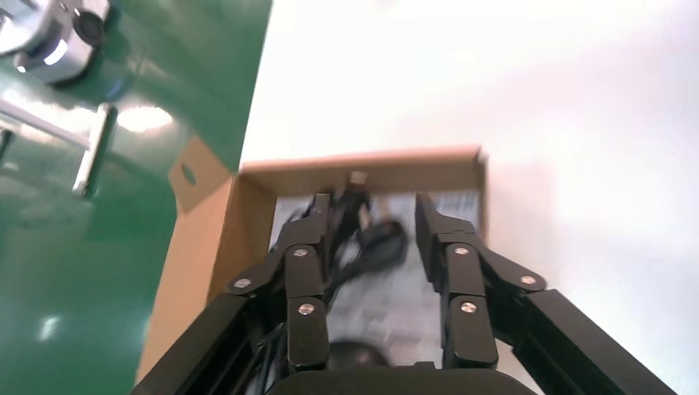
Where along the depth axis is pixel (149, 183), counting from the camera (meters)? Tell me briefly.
Its depth is about 1.48 meters.
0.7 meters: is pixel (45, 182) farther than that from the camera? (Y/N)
Y
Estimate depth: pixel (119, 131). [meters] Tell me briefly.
Roughly 1.65 meters from the viewpoint.
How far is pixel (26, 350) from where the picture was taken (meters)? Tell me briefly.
Around 1.35 meters.
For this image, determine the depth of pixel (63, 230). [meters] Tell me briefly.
Estimated at 1.52 meters.
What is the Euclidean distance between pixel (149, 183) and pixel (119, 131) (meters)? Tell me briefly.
They're about 0.39 meters apart.
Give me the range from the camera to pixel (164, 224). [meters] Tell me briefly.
About 1.38 meters from the camera.
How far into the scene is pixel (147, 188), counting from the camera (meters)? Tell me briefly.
It's roughly 1.47 meters from the lens.
